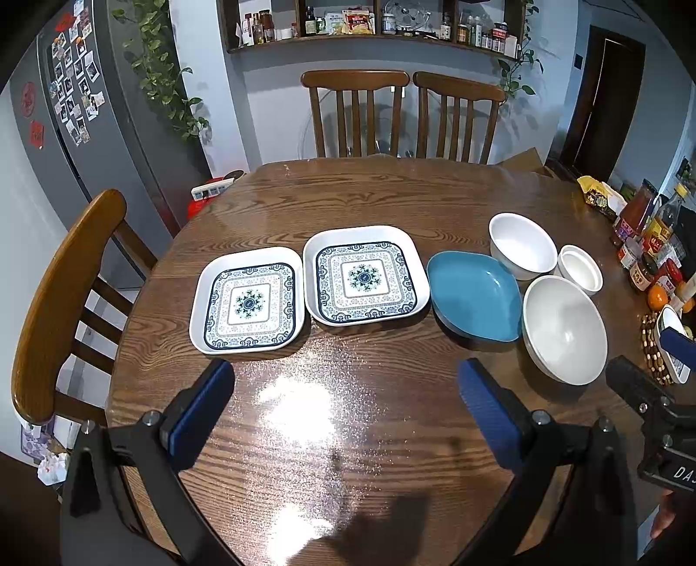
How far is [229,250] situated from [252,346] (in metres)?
0.177

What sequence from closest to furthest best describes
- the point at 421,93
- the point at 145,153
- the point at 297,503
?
the point at 297,503 < the point at 145,153 < the point at 421,93

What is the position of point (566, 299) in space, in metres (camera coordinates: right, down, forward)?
(0.284, 0.020, 0.264)

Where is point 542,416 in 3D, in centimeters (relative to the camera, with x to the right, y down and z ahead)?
(6.3, 4.3, 6.2)

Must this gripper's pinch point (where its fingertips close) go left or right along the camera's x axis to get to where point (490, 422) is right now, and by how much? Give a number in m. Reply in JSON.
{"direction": "right", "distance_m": 0.050}

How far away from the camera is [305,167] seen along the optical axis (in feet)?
1.749

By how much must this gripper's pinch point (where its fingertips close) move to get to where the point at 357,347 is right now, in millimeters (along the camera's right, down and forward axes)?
(9, 34, 159)

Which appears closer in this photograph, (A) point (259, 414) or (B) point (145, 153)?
(A) point (259, 414)

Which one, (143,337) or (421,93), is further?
(421,93)

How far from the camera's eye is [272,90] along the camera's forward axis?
1027 mm

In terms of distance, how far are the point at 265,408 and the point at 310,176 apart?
43.4 centimetres

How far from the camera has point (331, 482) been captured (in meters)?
0.201

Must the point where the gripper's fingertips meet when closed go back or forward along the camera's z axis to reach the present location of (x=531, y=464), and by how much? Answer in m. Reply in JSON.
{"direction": "back", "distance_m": 0.084}

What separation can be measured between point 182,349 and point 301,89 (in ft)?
4.193

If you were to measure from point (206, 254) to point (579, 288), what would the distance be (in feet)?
1.802

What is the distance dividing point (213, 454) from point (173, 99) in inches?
49.84

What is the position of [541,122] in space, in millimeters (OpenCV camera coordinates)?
(1109, -939, 1024)

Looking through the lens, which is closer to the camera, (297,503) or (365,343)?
(297,503)

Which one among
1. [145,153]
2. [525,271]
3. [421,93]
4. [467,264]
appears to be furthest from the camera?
[421,93]

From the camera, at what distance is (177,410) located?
67 mm

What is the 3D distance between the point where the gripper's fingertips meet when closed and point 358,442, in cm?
15.1

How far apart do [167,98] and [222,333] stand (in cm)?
108.9

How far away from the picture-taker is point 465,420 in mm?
231

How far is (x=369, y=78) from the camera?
2.782 ft

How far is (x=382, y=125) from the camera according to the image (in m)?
1.137

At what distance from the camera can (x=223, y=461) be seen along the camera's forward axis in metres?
0.209

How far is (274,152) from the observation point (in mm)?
1327
